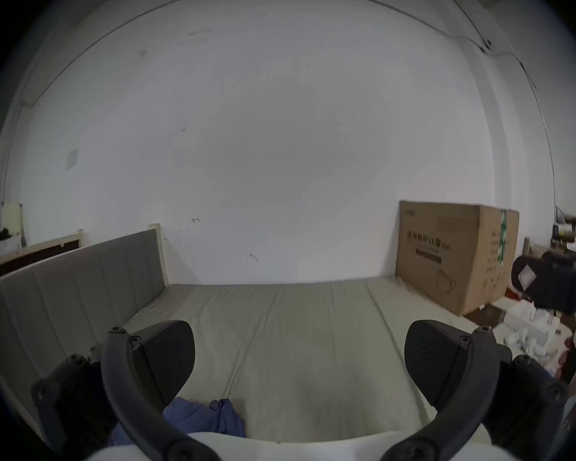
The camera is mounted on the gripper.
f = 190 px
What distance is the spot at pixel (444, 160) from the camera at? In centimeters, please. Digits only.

105.0

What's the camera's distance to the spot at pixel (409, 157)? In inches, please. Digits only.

41.0

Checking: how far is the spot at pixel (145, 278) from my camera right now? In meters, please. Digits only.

0.801

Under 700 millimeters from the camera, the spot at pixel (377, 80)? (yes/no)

No

